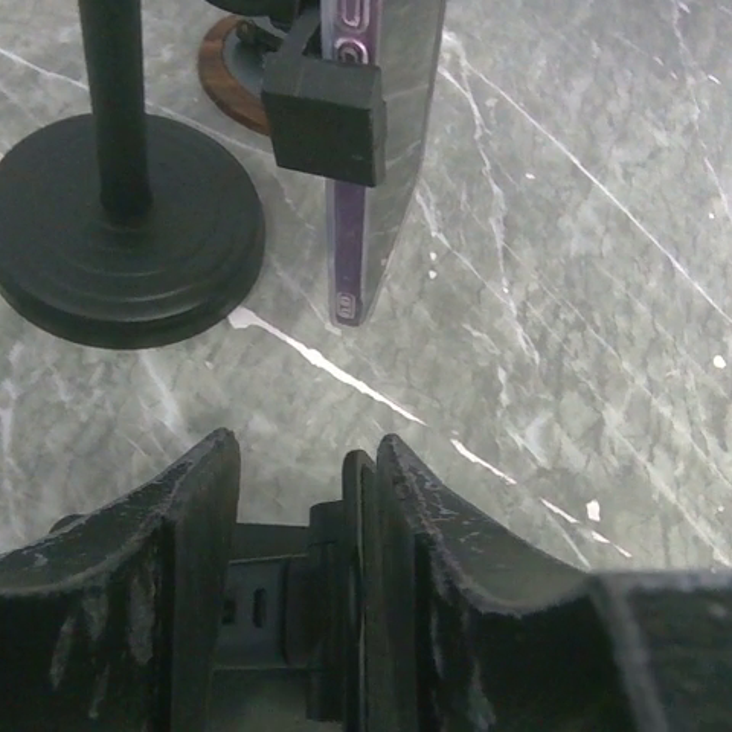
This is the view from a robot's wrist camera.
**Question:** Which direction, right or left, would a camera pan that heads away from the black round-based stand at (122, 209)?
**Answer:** right

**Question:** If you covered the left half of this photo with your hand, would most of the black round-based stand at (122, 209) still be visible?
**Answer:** no

